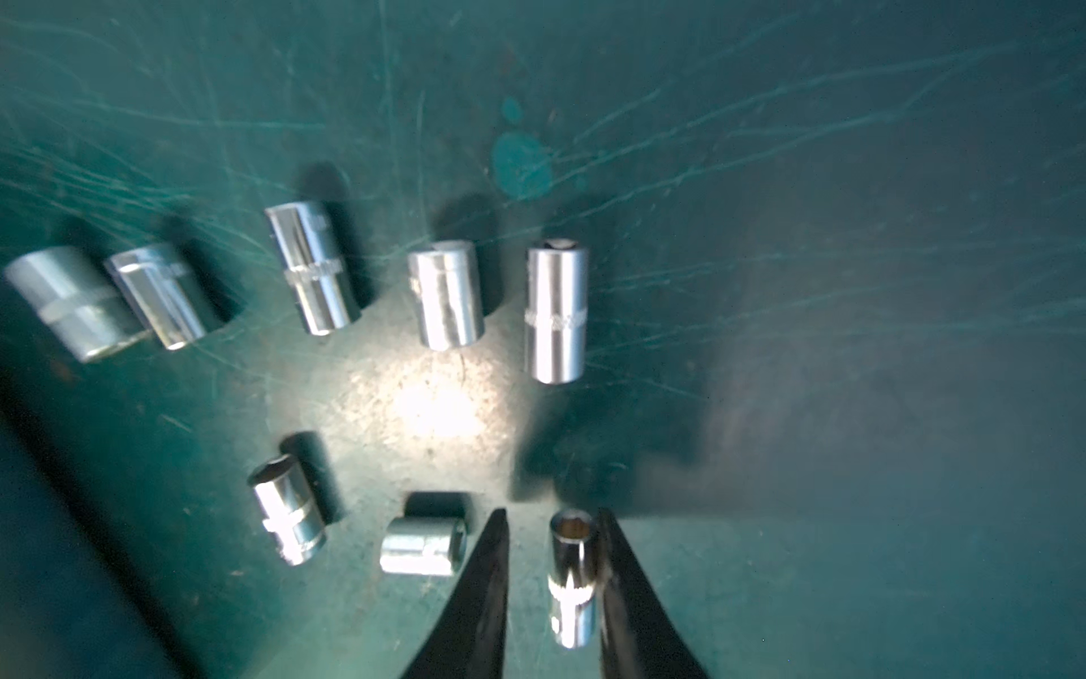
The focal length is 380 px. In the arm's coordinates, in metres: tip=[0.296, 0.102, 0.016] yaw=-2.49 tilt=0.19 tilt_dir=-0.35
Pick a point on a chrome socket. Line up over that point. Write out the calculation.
Chrome socket: at (573, 582)
Spot straight below the gripper: (542, 547)
Error right in the image ~ 0.007 m
Error up in the image ~ 0.000 m
Image right, in the arm's axes = (cos(yaw), sin(yaw)) = (cos(-2.49), sin(-2.49)) = (-0.795, -0.606)
Image up, in the arm's axes = (-sin(yaw), cos(yaw)) = (0.606, -0.795)
Move = error right * image right + error up * image up = 0.007 * (-0.795, -0.606) + 0.000 * (0.606, -0.795) = (-0.006, -0.004) m
Goal = tip + move = (0.296, 0.102) + (-0.006, -0.004) = (0.290, 0.098) m
Distance to move = sqrt((-0.006)**2 + (-0.004)**2) = 0.007 m
Lined up already (within 0.02 m)? 0.007 < 0.02, so yes
